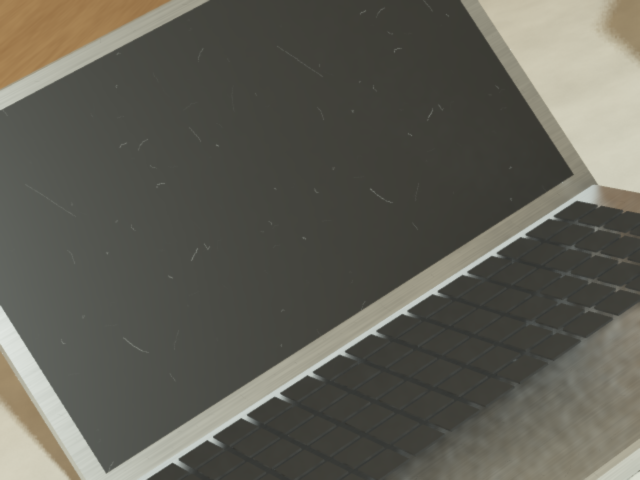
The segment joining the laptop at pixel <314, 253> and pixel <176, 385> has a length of 3.7 inches.
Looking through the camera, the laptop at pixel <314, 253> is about 32.1 inches away.
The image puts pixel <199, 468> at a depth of 29.6 inches.
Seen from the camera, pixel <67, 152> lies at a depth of 31.2 inches.
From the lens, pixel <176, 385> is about 30.7 inches away.
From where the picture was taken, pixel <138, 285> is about 30.9 inches away.
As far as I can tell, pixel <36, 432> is 34.5 inches from the camera.
